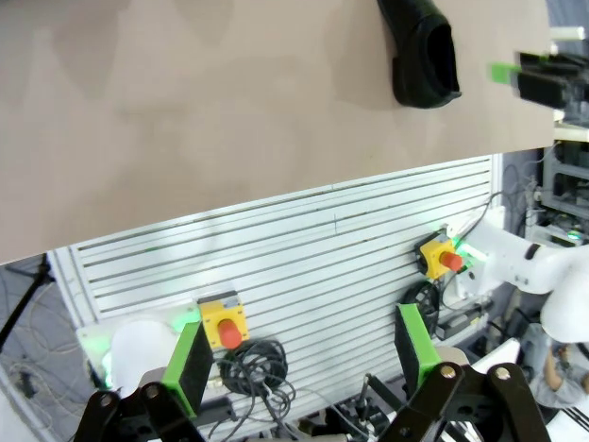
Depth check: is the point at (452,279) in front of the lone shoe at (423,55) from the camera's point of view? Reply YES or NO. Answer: NO
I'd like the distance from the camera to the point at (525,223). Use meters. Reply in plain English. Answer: The point at (525,223) has a depth from the camera of 2.146 m.
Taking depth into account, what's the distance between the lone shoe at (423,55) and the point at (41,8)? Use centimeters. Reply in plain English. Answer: Measured in 3D, the distance from the lone shoe at (423,55) to the point at (41,8) is 49.1 cm.
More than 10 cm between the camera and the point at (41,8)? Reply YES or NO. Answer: YES
